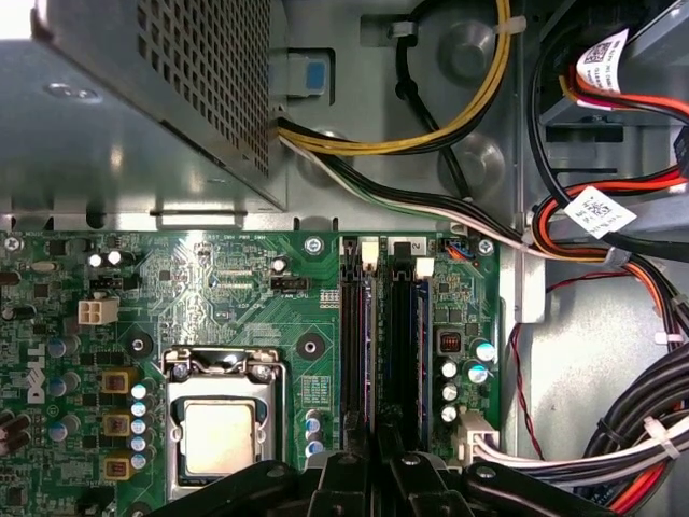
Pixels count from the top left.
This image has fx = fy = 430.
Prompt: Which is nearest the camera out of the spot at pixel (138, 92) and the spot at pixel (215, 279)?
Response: The spot at pixel (138, 92).

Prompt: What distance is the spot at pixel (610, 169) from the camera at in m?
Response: About 0.18 m.

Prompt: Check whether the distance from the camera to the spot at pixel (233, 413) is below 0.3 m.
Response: Yes.

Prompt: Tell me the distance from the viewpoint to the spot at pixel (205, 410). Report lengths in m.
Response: About 0.18 m.

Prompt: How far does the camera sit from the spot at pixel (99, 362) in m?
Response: About 0.18 m.

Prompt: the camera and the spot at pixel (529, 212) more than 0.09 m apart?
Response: Yes.

